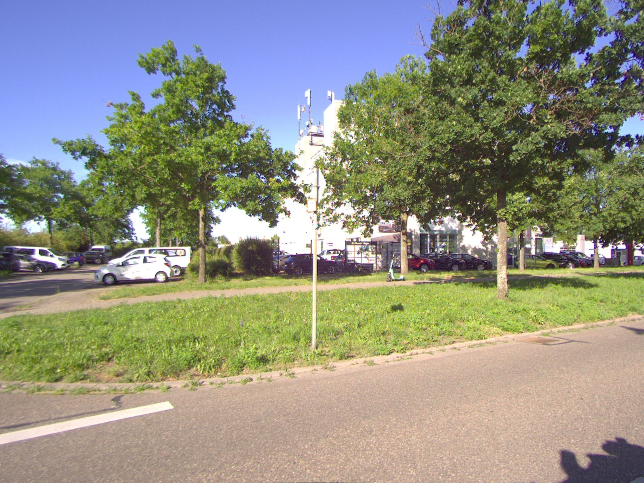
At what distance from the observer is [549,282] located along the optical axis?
17.7 meters

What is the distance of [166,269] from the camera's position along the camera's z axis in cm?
2115

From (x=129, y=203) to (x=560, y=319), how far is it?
1588 centimetres

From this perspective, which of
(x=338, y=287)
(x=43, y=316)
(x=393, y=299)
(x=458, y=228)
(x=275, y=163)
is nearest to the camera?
(x=43, y=316)

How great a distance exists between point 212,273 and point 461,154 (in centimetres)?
1373

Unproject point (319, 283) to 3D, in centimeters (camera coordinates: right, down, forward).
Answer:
(-12, 169, 1675)

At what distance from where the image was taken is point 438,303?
35.5 ft

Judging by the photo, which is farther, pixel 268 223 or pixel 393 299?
pixel 268 223

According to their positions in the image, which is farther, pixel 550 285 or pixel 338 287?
pixel 550 285

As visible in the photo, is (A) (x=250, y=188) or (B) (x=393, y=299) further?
(A) (x=250, y=188)

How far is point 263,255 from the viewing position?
21.7 meters

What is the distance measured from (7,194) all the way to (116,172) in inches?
784

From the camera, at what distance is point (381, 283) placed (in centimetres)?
1562

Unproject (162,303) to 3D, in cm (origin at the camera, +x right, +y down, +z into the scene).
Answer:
(-424, 158, 1051)

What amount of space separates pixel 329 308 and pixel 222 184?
20.0ft

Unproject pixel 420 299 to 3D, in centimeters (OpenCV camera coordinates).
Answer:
(280, 161, 1133)

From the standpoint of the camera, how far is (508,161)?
386 inches

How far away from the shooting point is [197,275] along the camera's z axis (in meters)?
20.3

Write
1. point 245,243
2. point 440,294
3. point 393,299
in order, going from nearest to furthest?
point 393,299
point 440,294
point 245,243

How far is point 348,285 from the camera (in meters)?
14.8

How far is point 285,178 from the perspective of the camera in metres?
15.7

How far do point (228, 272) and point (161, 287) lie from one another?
645 centimetres

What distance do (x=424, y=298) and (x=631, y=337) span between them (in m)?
5.13
